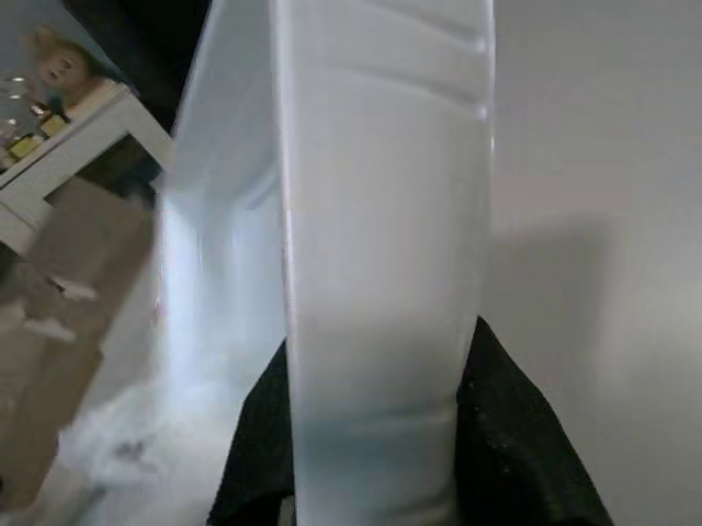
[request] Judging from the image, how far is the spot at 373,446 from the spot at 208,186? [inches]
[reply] Around 6.8 in
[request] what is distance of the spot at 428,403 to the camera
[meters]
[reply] Around 0.060 m
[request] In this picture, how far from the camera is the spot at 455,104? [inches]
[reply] Around 2.4 in
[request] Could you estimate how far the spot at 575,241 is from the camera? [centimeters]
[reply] Around 16.9 cm
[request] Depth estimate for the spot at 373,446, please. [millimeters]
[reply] Around 58 mm
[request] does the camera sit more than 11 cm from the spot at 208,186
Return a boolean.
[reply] True
